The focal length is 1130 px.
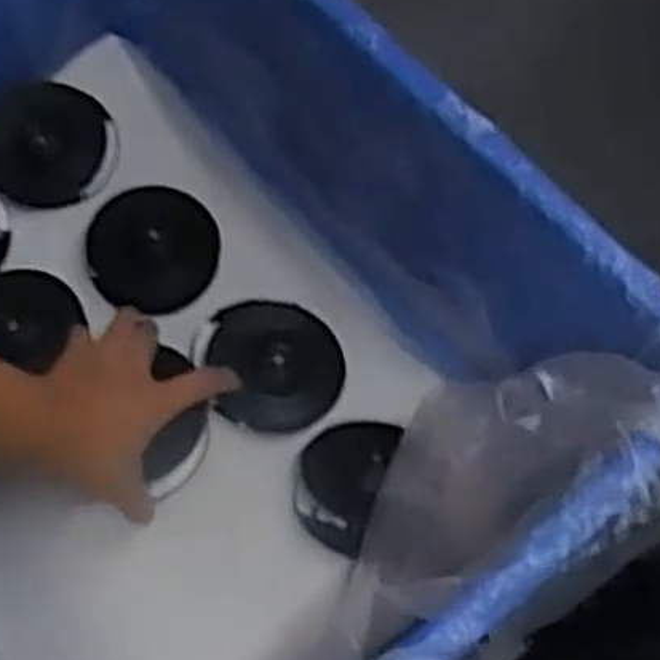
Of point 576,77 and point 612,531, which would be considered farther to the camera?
point 576,77

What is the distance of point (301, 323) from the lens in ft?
2.62

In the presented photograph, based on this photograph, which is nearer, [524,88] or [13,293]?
[13,293]

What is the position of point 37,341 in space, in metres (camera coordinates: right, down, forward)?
(-0.207, 0.008, 0.781)

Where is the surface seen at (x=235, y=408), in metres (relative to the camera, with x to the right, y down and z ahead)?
(-0.066, 0.054, 0.778)

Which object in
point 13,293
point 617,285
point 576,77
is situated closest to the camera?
point 617,285

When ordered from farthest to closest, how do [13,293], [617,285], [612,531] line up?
1. [13,293]
2. [617,285]
3. [612,531]

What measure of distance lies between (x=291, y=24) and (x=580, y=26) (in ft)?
2.84

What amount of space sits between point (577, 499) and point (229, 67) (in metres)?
0.41

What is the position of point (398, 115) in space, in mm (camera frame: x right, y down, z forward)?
(39, -126, 669)

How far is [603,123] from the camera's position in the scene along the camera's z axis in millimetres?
1504

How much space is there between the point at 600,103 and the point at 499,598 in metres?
1.09

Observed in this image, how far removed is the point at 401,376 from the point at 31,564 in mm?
292

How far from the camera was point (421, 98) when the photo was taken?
645 mm

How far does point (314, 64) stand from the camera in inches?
27.85

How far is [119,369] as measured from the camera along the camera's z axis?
0.69 m

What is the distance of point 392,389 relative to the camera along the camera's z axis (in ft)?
2.68

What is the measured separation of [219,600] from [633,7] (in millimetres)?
1041

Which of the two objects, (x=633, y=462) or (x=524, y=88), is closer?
(x=633, y=462)

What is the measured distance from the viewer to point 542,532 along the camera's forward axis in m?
0.54

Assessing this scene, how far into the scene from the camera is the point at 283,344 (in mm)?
790

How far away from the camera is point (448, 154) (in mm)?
655

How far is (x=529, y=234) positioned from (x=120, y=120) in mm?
381
